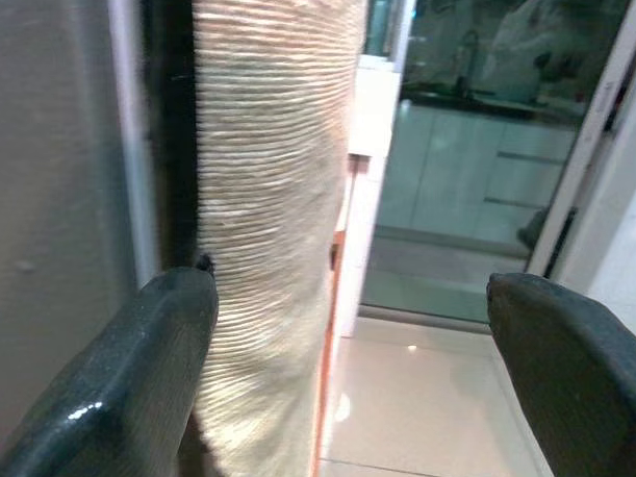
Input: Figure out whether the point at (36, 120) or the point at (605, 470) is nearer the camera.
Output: The point at (605, 470).
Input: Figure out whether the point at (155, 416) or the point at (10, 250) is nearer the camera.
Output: The point at (155, 416).
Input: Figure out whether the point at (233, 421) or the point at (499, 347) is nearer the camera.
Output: The point at (499, 347).
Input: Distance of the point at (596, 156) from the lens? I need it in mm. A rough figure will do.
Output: 1122 mm.
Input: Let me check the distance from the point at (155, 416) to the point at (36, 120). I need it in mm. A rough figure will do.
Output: 70 mm.
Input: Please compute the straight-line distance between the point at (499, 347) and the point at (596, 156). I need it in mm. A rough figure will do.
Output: 1268 mm.
